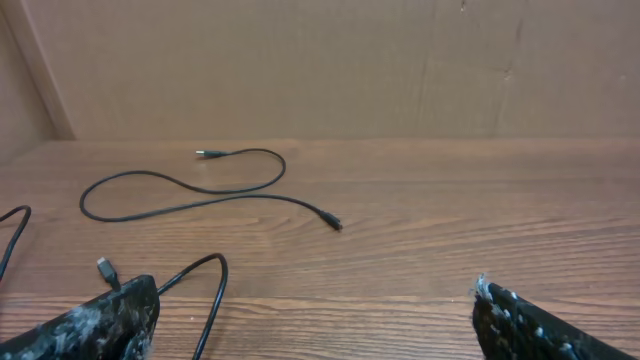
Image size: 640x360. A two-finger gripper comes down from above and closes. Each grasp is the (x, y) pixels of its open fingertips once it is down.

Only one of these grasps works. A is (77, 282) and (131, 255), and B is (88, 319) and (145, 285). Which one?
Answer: A

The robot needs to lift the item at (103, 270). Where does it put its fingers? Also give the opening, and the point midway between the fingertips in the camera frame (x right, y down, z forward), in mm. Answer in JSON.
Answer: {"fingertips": [[91, 283], [126, 265]], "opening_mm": 33, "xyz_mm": [-213, 95, 324]}

